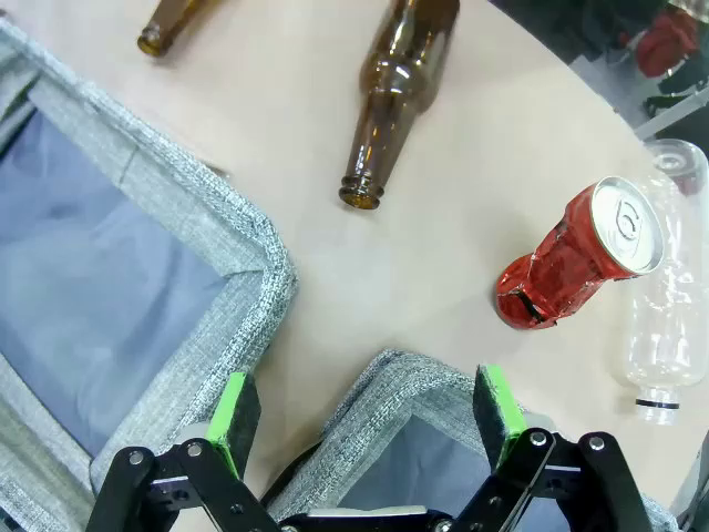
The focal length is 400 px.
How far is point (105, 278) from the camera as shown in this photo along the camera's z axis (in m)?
0.229

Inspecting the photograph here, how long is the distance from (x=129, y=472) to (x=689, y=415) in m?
0.463

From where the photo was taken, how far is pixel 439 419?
9.59 inches

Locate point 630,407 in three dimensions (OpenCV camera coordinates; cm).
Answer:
(24.1, 11.6, 28.0)

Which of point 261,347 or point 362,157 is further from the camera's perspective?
point 362,157

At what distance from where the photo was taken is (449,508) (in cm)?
24.1

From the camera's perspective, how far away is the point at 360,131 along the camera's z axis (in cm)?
23.9

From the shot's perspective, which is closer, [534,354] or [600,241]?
[600,241]

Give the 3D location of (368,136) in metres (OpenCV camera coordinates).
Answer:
(0.008, -0.084, 0.234)

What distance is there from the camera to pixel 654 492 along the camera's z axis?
0.277m

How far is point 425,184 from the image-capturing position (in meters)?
0.274

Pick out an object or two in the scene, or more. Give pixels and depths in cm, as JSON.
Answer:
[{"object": "crushed red can", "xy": [582, 255], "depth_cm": 17.5}]

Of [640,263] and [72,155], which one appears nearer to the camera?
[640,263]

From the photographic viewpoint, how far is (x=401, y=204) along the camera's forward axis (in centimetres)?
26.9

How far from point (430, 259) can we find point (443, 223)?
28mm

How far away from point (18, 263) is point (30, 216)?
35 millimetres

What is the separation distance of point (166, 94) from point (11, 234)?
157 millimetres

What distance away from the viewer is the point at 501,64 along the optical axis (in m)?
0.300
